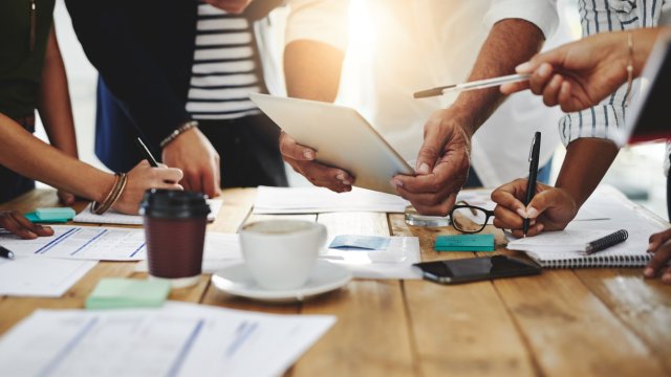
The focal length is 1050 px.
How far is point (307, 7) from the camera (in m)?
1.785
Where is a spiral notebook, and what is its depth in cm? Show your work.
Pixel: (581, 249)
Edges: (507, 245), (650, 256)
Size in pixels = √((650 - 507)² + (256 - 245)²) = 143 px
True size ≈ 16.4 cm
Distance = focal length · true size / size in pixels = 1050 · 16.4 / 143 = 120.4 cm
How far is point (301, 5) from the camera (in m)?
1.795
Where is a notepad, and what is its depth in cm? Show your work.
Pixel: (133, 218)
Edges: (72, 220), (220, 208)
Size in pixels = √((220 - 72)² + (220 - 208)²) = 148 px
True size ≈ 20.2 cm
Distance = focal length · true size / size in pixels = 1050 · 20.2 / 148 = 143.3 cm
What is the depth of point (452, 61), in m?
1.849
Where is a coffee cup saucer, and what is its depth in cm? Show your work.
Pixel: (254, 291)
Edges: (214, 285), (351, 278)
Size in pixels = √((351 - 214)² + (285 - 278)²) = 137 px
True size ≈ 14.0 cm
Distance = focal length · true size / size in pixels = 1050 · 14.0 / 137 = 107.3 cm
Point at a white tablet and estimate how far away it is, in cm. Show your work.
Pixel: (338, 139)
Edges: (250, 93), (413, 173)
Size in pixels = √((413 - 250)² + (173 - 93)²) = 182 px
True size ≈ 23.2 cm
Distance = focal length · true size / size in pixels = 1050 · 23.2 / 182 = 133.8 cm
